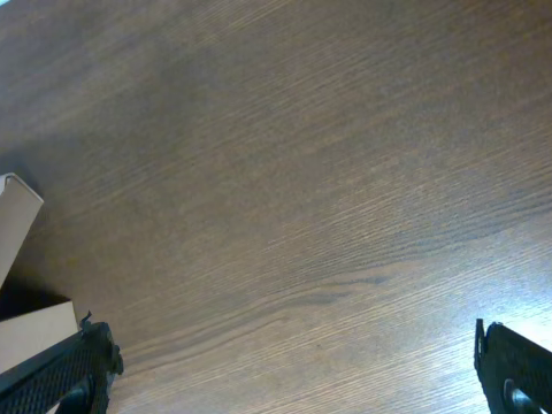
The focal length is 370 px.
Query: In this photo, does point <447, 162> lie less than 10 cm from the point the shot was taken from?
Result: nope
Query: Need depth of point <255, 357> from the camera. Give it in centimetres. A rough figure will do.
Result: 36
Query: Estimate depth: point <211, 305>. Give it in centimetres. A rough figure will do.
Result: 37
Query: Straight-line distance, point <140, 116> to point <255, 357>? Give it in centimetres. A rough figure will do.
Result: 26
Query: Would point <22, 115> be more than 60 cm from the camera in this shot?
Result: nope
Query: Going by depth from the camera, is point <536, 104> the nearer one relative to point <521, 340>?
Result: nope
